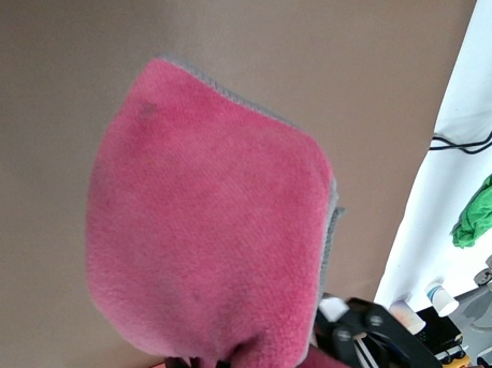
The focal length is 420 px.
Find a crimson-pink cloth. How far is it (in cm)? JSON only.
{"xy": [211, 199], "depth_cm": 14.7}
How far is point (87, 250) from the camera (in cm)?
15.3
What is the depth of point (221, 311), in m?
0.138
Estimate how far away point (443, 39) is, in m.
0.594
